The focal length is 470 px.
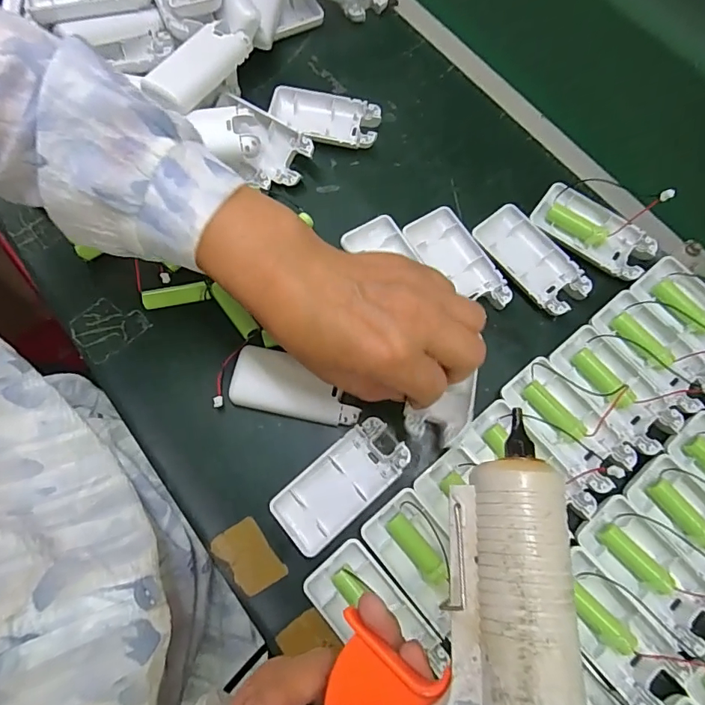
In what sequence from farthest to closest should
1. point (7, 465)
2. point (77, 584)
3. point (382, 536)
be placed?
point (382, 536) → point (7, 465) → point (77, 584)

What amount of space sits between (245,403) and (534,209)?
274 millimetres

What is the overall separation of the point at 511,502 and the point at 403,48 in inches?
17.11

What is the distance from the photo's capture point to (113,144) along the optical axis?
234mm

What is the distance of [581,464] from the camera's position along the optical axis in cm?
32.4

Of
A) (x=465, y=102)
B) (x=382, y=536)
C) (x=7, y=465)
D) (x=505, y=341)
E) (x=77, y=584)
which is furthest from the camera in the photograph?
(x=465, y=102)

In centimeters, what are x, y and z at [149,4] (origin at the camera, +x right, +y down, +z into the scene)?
(-17.4, -29.9, 40.0)

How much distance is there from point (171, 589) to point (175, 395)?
0.13 meters

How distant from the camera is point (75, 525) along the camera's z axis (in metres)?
0.23

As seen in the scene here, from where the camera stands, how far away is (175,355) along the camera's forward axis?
1.150ft

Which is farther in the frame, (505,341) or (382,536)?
(505,341)

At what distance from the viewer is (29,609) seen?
18.9cm

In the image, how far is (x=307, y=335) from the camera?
248 mm

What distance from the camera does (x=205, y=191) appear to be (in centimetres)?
24.4

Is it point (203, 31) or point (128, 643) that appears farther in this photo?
point (203, 31)

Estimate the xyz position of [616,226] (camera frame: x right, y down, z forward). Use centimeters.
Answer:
(20.9, -10.0, 37.0)

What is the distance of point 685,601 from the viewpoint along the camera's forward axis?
29.8 centimetres

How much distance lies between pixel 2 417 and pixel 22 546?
68 mm

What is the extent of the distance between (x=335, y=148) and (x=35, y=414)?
1.009ft

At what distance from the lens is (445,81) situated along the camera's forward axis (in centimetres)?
43.3

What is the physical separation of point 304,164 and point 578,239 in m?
0.23

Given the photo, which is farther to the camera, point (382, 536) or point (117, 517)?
point (382, 536)

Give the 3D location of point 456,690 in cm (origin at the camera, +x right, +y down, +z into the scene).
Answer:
(4.0, 13.0, 18.0)
